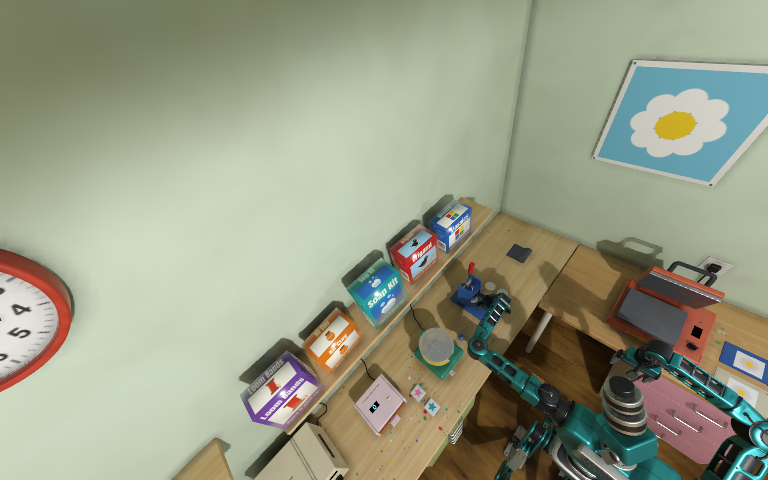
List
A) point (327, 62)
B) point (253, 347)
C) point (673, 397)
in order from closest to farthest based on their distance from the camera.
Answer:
point (327, 62) < point (253, 347) < point (673, 397)

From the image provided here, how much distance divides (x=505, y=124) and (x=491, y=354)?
1.191 metres

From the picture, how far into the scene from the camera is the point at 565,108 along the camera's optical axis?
131.0 cm

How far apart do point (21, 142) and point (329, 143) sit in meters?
0.543

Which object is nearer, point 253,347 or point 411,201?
point 253,347

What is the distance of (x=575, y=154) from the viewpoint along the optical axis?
4.634ft

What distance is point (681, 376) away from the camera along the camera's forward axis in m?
0.870

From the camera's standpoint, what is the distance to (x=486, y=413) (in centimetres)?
189.9

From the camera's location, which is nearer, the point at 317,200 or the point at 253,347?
the point at 317,200

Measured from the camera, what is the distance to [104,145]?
459mm

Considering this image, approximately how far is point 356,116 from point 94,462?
3.779ft

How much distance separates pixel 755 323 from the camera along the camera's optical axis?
50.18 inches

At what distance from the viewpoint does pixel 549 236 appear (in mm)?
1816

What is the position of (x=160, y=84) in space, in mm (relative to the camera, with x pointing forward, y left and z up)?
(473, 393, 273)

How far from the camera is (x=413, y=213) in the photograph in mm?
1228

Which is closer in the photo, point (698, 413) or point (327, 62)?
point (327, 62)

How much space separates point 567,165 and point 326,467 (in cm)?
186.4

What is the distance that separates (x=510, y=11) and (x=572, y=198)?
1.032m

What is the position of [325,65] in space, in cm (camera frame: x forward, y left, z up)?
(65.8, 14.3, 42.7)

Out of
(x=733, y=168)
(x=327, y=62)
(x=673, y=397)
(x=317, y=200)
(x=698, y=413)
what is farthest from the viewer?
(x=673, y=397)

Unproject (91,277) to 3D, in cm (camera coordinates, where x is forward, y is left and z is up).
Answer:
(52.5, 57.0, -7.3)

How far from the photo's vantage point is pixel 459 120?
1.157 meters

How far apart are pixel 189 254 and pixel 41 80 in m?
0.362
